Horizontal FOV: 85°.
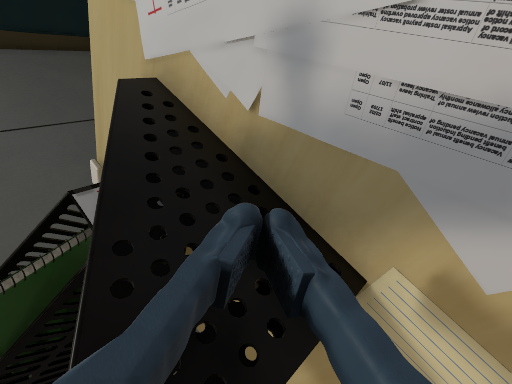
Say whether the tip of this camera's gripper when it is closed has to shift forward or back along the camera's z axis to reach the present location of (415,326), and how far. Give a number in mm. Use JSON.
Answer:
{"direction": "forward", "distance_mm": 50}

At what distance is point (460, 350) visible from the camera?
0.169 meters

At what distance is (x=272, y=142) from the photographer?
0.221 metres

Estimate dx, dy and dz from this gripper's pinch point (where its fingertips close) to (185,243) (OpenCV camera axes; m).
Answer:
(-0.044, 0.013, 0.038)

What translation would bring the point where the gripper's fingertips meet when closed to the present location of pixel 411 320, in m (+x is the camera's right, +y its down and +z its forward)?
(0.102, 0.066, 0.051)

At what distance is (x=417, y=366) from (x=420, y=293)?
0.060 m

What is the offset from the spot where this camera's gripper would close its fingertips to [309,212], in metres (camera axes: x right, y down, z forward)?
(0.041, -0.003, 0.083)

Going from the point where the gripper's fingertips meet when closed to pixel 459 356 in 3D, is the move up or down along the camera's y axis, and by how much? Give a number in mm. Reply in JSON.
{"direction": "down", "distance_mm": 82}

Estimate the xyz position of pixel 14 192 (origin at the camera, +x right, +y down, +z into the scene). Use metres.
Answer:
(-0.658, 0.001, 0.764)

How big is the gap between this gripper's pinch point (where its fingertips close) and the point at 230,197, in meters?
0.144

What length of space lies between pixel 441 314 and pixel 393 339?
0.045 meters

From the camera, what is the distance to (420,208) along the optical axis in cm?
16.0

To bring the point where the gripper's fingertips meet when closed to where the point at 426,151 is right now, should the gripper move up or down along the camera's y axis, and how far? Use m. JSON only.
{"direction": "up", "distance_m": 0.040}

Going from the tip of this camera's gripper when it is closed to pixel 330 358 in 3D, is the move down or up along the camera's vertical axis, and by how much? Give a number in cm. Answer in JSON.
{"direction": "down", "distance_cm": 3.3}

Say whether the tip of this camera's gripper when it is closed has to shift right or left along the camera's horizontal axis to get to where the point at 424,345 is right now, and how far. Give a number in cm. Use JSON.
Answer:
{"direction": "right", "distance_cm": 11.0}

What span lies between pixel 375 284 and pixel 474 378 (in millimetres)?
73

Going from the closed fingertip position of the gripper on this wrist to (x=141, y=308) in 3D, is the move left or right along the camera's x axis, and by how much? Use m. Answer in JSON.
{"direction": "left", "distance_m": 0.057}

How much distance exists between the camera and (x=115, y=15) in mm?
324

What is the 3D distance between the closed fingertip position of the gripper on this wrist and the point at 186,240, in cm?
6.1

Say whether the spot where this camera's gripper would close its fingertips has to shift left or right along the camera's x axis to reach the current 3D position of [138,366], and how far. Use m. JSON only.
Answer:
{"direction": "left", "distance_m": 0.025}
